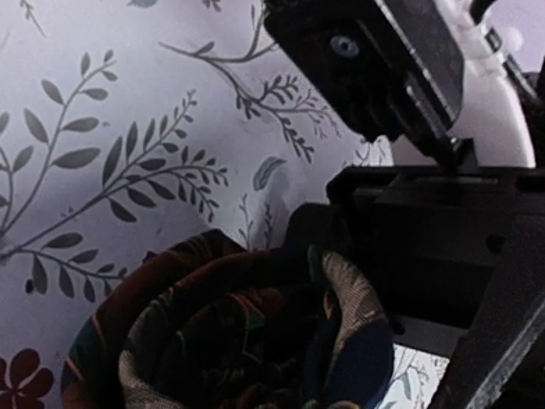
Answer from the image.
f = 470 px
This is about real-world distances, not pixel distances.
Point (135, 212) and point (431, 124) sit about 7.6 cm from each other.
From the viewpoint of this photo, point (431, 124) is 10.9 cm away.
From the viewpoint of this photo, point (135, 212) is 11.5 cm away.
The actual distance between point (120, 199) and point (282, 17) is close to 5.9 cm.
